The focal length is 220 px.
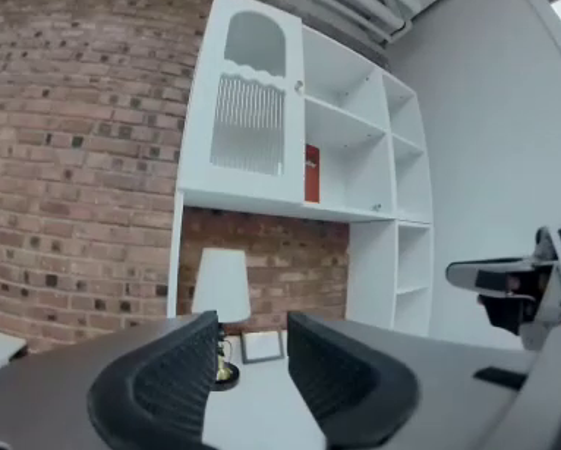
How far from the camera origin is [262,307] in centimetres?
84.2

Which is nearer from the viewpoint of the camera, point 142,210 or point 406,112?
point 142,210

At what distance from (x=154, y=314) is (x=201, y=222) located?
0.36 m

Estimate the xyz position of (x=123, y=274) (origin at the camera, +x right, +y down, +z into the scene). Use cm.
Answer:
(-50.6, 17.5, 61.6)

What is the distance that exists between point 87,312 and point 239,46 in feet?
3.12

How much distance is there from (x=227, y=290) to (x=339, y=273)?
0.64 metres

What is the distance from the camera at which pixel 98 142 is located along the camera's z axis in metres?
0.57

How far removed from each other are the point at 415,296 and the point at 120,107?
4.651 ft

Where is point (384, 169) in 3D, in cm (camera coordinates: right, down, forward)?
(39.1, -20.0, 78.3)

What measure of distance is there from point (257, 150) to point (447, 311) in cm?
108.3

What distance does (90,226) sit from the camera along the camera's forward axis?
1.858ft

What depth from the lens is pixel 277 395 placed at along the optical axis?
21.06 inches

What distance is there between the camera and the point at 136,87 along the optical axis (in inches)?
24.59

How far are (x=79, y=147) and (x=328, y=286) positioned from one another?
44.65 inches

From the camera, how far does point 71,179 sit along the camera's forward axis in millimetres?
531

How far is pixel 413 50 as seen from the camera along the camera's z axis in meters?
1.20

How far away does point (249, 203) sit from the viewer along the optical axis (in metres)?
0.57

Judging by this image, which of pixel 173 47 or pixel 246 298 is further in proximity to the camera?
pixel 173 47

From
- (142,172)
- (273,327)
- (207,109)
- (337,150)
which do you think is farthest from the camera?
(337,150)

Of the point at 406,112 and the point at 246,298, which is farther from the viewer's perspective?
the point at 406,112

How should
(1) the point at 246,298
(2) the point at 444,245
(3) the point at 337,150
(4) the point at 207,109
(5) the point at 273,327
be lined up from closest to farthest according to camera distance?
(4) the point at 207,109
(1) the point at 246,298
(5) the point at 273,327
(3) the point at 337,150
(2) the point at 444,245

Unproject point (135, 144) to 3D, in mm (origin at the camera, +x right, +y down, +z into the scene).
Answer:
(-498, -275, 634)

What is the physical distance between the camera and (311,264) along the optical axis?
0.95 m
